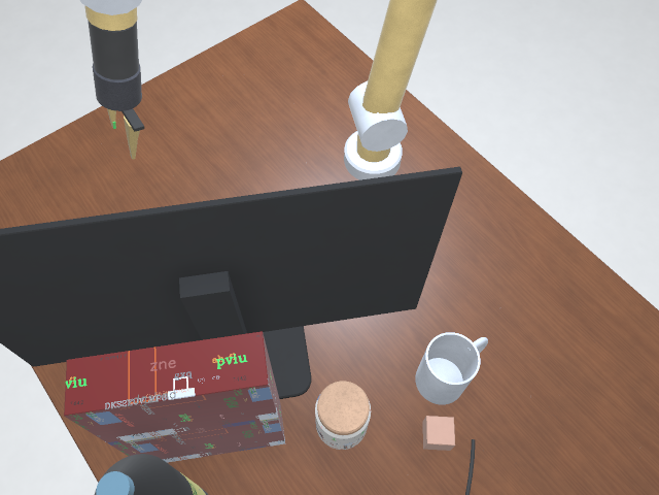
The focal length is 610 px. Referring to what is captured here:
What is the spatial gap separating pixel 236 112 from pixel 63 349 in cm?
55.8

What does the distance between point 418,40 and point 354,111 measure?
0.184 meters

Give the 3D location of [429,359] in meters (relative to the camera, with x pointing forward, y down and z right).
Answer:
(0.922, 0.170, 0.152)

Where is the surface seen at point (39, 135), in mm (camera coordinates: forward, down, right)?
(2041, -379, -985)

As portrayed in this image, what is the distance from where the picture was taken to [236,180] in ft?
3.552

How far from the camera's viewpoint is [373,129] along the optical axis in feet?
3.144

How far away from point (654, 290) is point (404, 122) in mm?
1210

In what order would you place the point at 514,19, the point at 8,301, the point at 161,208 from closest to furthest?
the point at 161,208, the point at 8,301, the point at 514,19

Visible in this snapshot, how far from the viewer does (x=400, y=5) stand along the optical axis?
790 millimetres

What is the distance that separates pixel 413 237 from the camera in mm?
692

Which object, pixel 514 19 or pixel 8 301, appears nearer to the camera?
pixel 8 301

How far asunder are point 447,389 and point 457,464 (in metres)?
0.119

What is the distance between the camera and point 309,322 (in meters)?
0.866

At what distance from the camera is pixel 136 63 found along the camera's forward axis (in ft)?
2.577

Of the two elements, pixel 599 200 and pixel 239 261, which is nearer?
pixel 239 261

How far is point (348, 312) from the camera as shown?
0.859 meters

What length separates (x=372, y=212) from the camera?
629 mm
